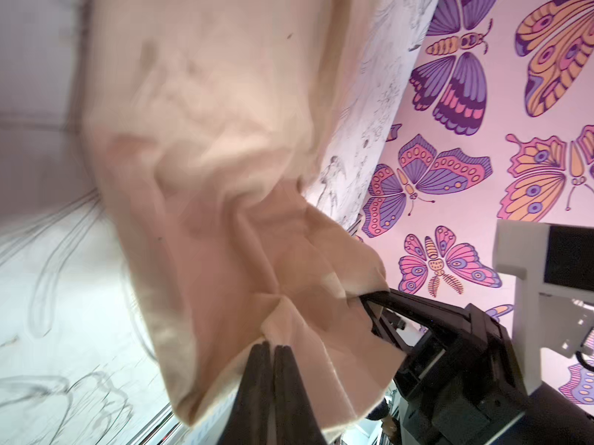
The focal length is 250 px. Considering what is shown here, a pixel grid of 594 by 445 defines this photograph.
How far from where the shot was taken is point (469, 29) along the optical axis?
1.639ft

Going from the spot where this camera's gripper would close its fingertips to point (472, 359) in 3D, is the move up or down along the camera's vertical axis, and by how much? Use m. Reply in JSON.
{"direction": "down", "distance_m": 0.031}

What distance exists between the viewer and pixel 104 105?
78 mm

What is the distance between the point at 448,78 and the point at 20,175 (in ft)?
2.180

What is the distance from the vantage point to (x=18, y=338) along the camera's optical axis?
9.0cm

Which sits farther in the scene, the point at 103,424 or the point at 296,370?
the point at 103,424

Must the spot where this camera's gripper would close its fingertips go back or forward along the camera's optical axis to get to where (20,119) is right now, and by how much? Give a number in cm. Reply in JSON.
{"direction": "back", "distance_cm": 3.1}

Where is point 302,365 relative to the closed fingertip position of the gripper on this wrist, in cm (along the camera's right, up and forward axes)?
(1.1, -1.3, 2.1)

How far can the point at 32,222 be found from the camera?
3.08 inches

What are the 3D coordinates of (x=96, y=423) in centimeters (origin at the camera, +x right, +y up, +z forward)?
(-12.4, -11.6, 14.4)

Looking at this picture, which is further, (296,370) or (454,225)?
(454,225)

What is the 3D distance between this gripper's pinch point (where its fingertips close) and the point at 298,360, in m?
0.025

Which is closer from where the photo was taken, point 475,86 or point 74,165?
point 74,165

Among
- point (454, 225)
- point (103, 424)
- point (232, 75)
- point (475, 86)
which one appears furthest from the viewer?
point (454, 225)

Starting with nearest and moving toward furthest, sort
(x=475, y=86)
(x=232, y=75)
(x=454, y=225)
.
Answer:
(x=232, y=75), (x=475, y=86), (x=454, y=225)

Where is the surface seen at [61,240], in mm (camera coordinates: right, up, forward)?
(-92, -7, 89)

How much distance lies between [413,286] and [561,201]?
32.5 centimetres

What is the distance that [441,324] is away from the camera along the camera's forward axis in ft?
0.596

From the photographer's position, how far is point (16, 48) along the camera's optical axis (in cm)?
5.9

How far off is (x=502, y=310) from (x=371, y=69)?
0.590 meters

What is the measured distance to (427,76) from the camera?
0.551 m

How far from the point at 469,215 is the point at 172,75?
0.655 metres

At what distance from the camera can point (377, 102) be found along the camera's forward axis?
1.248 feet

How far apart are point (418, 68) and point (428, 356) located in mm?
566

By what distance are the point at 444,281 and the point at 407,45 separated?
1.644 ft

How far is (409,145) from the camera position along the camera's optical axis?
1.991 feet

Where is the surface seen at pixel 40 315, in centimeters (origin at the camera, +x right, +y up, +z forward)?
(-10.5, -3.6, 9.3)
